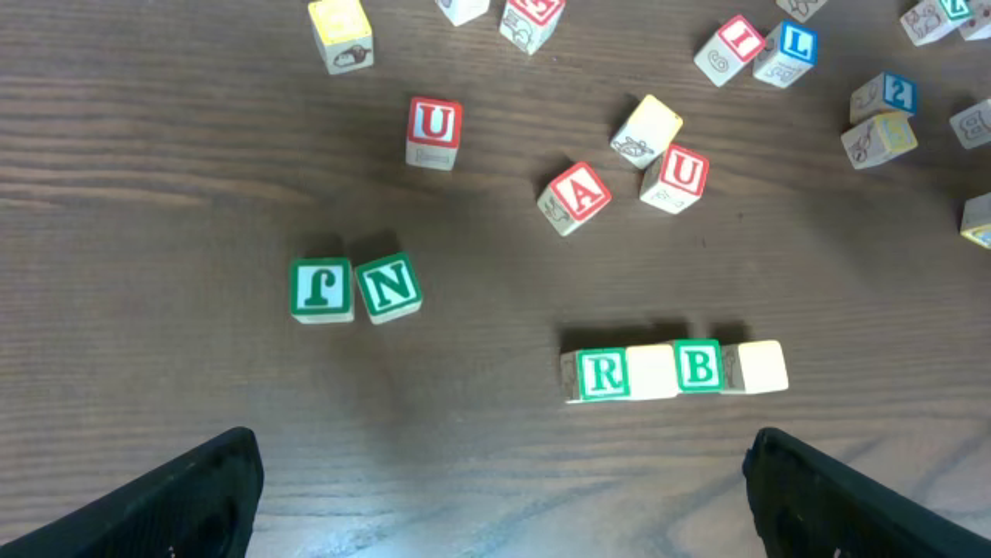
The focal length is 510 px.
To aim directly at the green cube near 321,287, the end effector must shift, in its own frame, down.
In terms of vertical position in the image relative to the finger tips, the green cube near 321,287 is further up.
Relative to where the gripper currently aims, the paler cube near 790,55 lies 21.2 centimetres right and 5.9 centimetres up.
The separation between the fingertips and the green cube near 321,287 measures 19.1 centimetres.
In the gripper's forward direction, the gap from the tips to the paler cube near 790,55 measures 32.8 centimetres.
